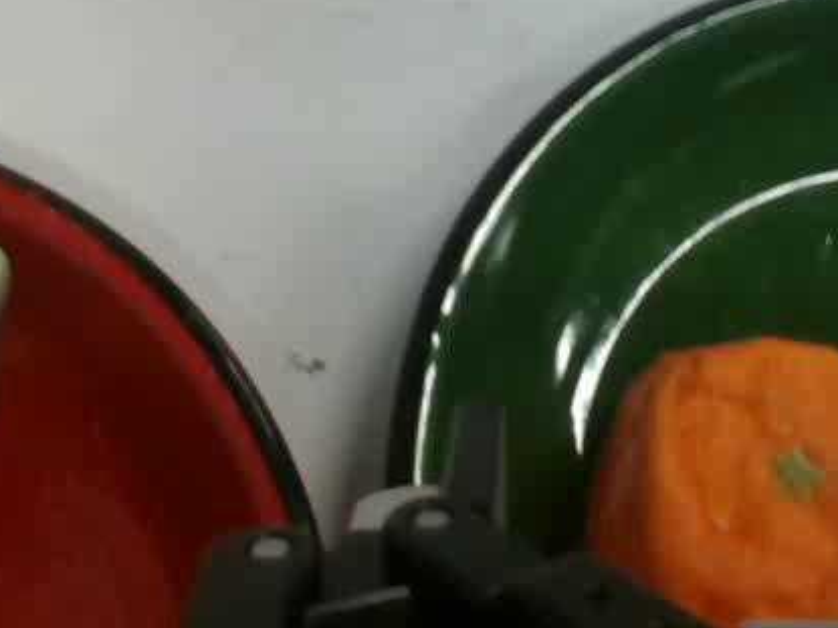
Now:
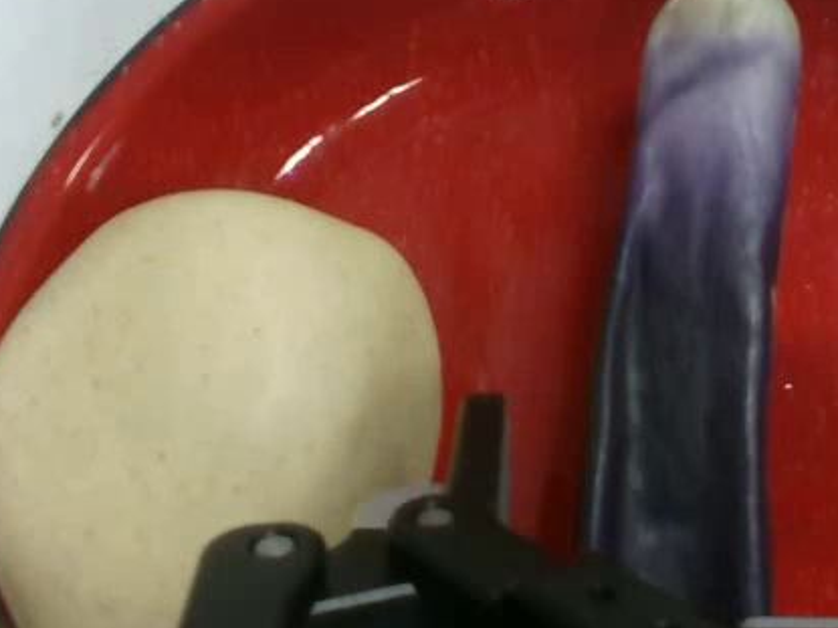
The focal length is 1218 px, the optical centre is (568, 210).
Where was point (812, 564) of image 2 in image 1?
out of view
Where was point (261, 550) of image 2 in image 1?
on the gripper
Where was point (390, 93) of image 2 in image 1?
out of view
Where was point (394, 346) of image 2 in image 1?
out of view
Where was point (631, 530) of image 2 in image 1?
out of view
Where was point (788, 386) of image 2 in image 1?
out of view
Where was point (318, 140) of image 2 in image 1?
out of view
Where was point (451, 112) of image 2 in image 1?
out of view
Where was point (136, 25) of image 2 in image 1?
out of view
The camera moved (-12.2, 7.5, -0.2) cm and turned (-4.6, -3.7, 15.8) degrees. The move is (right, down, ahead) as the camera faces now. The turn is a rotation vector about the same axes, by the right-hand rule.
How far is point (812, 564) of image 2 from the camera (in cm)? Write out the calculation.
Match in image 1: out of view, so can't triangulate
Depth by eye: about 22.2 cm
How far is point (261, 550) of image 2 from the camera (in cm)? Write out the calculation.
Match in image 1: it moves with the camera, so can't triangulate
Depth by eye: about 12.2 cm
